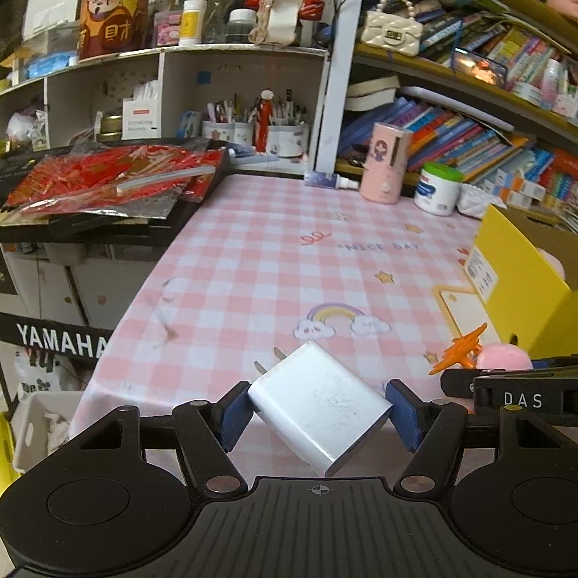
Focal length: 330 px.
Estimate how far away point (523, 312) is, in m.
0.335
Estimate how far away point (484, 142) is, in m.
0.734
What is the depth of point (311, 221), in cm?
55.0
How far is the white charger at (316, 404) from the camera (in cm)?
14.1
